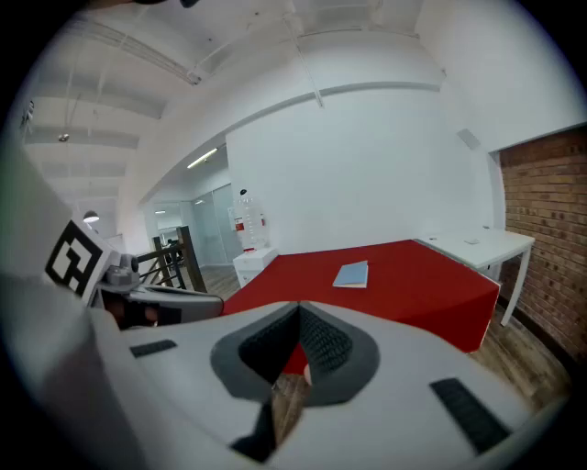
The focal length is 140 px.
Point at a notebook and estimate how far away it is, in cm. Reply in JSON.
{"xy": [353, 273], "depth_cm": 65.3}
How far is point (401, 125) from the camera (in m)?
0.821
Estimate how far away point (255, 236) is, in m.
1.137
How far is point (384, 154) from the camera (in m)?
0.916
